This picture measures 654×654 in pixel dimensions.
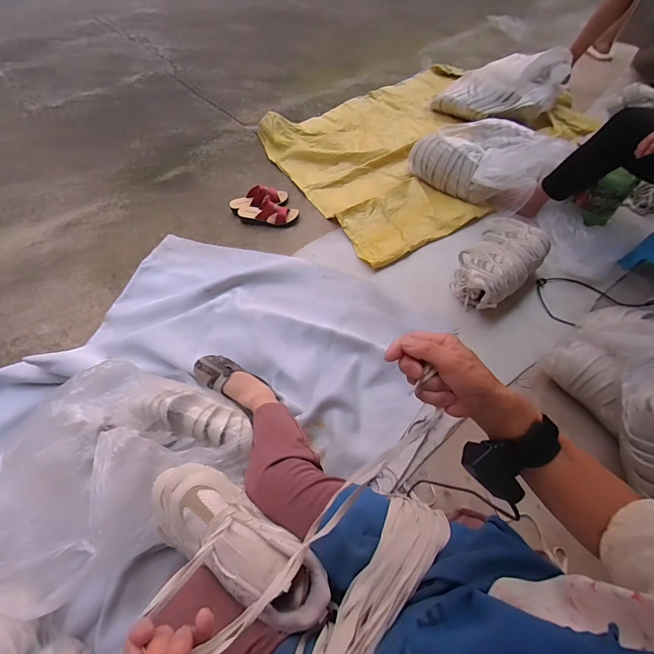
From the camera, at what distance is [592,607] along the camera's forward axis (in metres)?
0.277

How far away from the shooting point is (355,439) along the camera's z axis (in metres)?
0.870

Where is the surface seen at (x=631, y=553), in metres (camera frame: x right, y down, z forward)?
(0.239, 0.178, 0.279)

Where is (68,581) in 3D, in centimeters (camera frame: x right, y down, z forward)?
(-49.6, 48.9, 68.3)

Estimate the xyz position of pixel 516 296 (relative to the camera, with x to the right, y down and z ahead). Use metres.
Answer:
(0.645, -0.105, 1.213)

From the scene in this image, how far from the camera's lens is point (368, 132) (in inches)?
70.84

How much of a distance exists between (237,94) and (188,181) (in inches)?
37.27

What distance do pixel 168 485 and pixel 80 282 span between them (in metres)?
1.062

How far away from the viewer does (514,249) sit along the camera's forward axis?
3.613 feet

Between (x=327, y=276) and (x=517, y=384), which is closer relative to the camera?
(x=517, y=384)

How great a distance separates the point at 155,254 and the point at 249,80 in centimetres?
157.3

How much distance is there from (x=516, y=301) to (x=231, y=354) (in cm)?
95.6

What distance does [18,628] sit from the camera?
63.8cm

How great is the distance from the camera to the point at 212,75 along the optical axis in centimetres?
228.8

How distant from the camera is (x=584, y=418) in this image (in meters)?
0.928

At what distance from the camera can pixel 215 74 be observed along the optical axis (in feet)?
7.585

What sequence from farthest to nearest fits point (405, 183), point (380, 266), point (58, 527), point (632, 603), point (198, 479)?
point (405, 183) → point (380, 266) → point (58, 527) → point (198, 479) → point (632, 603)

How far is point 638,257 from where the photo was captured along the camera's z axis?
1.237 metres

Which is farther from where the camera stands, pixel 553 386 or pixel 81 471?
pixel 553 386

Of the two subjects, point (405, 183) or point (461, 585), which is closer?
point (461, 585)

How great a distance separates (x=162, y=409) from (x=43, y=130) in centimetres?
205.8

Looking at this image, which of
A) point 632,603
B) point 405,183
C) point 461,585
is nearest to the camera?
point 632,603

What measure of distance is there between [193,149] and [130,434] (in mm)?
1550
